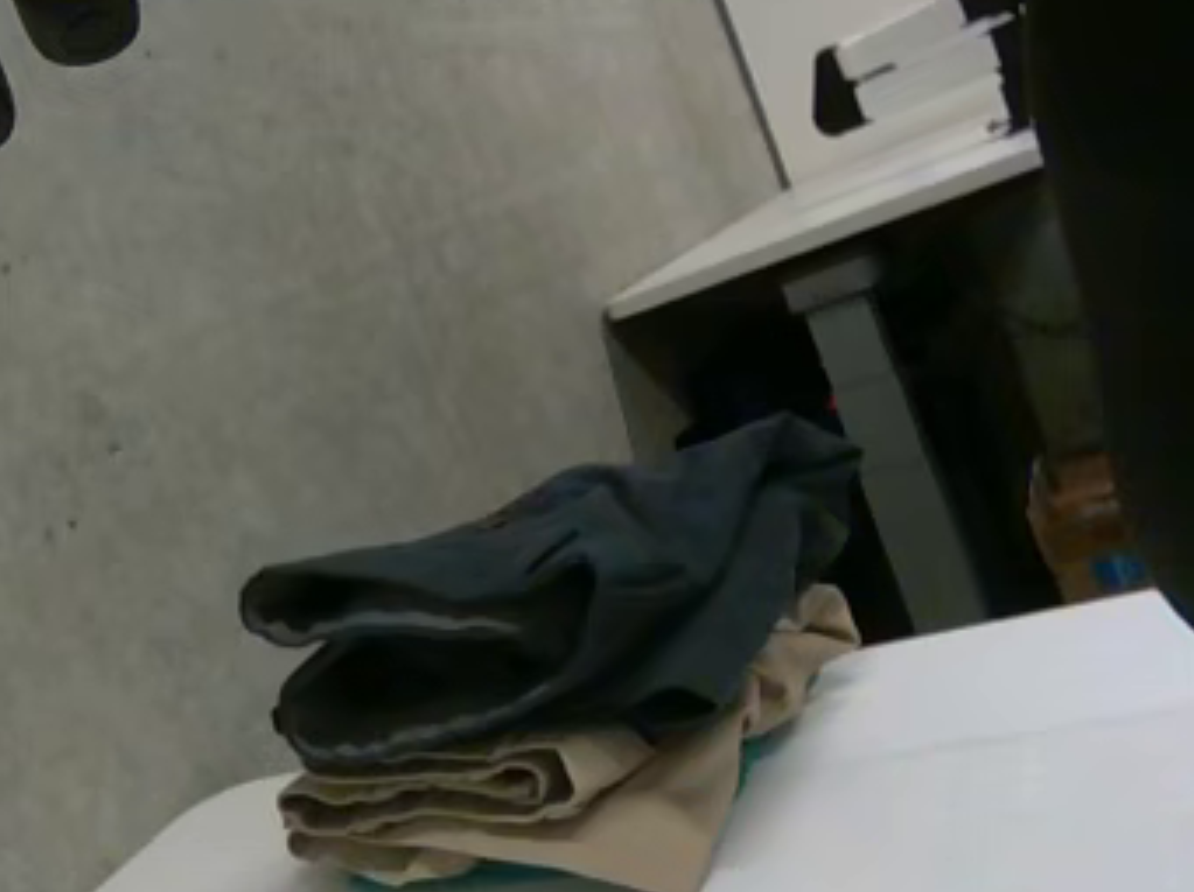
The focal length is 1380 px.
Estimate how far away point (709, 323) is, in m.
2.00
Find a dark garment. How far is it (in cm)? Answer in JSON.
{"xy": [621, 592], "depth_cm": 53.5}
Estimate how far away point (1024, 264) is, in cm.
227.3
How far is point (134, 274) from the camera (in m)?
1.04
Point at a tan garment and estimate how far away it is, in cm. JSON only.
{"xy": [397, 827], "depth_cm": 61.9}
